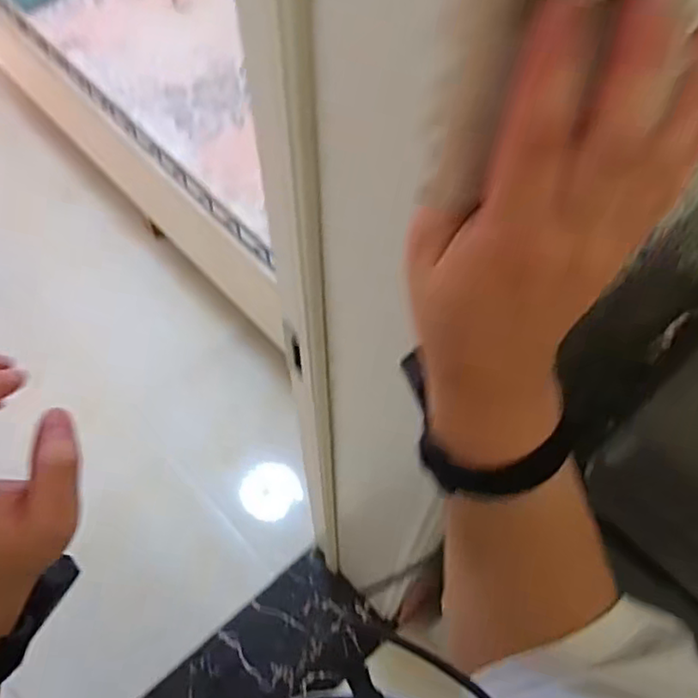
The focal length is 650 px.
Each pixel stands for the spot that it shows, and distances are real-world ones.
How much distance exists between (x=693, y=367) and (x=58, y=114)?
6.813ft

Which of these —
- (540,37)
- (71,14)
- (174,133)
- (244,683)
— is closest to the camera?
(540,37)

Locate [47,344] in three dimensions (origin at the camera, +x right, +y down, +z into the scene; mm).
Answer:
(-915, -6, 1977)

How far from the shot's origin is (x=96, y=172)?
203.3 centimetres

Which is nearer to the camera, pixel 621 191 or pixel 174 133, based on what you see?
pixel 621 191

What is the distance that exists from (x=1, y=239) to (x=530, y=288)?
2.151m

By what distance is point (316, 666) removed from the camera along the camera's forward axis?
58.52 inches

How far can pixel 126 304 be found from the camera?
79.87 inches

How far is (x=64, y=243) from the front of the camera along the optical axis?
2.040m

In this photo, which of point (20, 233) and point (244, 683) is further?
point (20, 233)

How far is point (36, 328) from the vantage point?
6.484ft

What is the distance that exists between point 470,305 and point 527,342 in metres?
0.030

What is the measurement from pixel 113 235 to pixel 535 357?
195.9 centimetres

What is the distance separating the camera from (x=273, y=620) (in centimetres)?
153.7

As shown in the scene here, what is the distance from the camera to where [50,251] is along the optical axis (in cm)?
203.9

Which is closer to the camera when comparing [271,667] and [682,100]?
[682,100]

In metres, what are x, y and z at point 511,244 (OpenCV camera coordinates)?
(0.062, -0.039, 0.262)

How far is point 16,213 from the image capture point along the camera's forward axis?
206.5cm

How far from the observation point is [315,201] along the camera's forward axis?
1.668 feet

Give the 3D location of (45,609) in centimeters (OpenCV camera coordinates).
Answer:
(-19.8, 16.9, 40.0)

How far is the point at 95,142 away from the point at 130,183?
0.512 ft

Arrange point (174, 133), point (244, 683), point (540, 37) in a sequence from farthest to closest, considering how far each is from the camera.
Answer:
point (174, 133) → point (244, 683) → point (540, 37)

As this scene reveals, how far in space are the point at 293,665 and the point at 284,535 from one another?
497 millimetres
